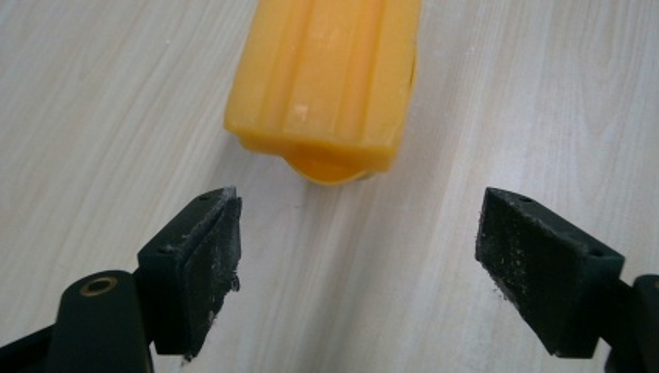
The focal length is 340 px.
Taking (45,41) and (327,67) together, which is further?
(45,41)

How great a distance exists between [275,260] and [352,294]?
49 millimetres

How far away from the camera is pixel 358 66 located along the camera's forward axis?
13.2 cm

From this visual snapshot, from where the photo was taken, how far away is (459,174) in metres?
0.206

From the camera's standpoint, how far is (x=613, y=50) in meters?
0.221

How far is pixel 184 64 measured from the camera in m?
0.246

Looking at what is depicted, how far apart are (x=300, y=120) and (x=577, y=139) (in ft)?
0.594

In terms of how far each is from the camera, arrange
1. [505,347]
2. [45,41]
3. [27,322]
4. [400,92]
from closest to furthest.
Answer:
[400,92] < [505,347] < [27,322] < [45,41]

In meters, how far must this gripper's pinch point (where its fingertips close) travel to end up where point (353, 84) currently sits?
0.050

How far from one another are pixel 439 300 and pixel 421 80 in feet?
0.462

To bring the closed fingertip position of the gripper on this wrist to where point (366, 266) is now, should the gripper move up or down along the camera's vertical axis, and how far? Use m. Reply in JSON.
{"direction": "down", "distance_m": 0.039}

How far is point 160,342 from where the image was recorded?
0.225ft

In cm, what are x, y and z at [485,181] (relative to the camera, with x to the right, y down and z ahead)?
(9.4, -0.4, 20.4)

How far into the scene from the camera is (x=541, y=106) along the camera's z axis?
214 mm

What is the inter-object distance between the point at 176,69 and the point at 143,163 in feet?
0.245

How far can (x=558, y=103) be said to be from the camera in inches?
8.42

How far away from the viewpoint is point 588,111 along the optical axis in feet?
0.691

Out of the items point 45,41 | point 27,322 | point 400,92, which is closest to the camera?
point 400,92

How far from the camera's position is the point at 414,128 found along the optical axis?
8.56 inches

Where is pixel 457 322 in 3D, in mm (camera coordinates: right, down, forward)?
(70, 74, 183)

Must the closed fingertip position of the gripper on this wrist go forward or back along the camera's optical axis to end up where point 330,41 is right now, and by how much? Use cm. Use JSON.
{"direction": "forward", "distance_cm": 2.2}

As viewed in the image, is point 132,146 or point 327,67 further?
point 132,146

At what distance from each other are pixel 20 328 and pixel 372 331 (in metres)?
0.210

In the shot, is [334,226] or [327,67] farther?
[334,226]

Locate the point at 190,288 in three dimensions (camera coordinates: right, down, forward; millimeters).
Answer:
(-28, 20, 67)

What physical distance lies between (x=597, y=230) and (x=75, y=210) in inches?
12.65

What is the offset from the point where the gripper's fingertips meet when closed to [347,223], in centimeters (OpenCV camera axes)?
(0.1, 1.4, 8.9)
